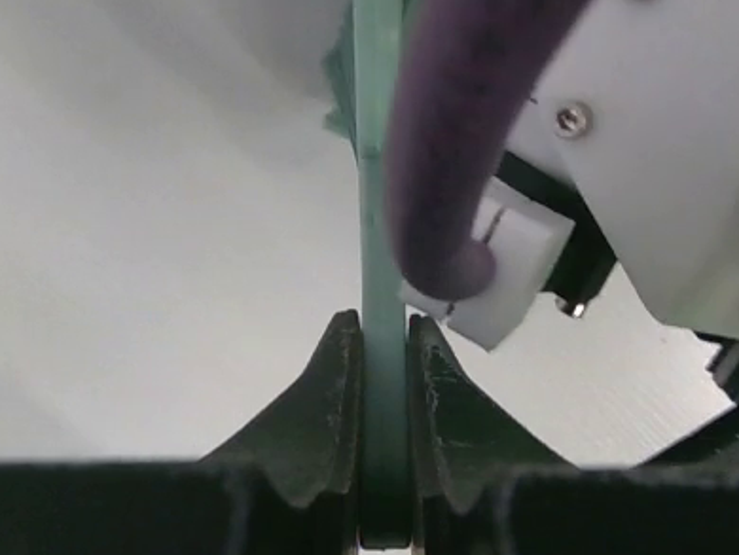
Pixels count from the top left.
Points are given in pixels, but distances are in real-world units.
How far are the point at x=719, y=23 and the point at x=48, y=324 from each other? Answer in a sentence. Measured in 3D, the distance from the point at x=719, y=23 to the point at x=48, y=324 is 0.309 metres.
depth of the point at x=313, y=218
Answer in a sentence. The camera is separated from the point at x=313, y=218 by 0.295 metres.
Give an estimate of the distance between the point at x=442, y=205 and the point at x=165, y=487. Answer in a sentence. From the point at x=442, y=205 to the point at x=165, y=487 it is 0.040 metres.
